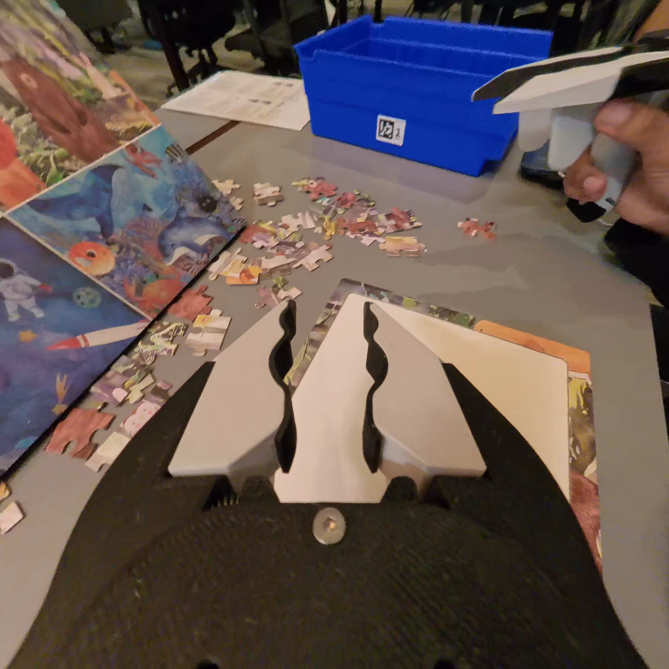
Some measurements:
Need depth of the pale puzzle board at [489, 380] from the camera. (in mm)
The depth is 216 mm.
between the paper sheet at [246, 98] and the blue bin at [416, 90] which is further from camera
The paper sheet is deeper.
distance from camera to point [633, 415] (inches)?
The camera is 8 in from point [633, 415].
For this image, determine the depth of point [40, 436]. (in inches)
8 in.
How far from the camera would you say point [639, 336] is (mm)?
About 236 mm from the camera.
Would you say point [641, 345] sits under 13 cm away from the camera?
no
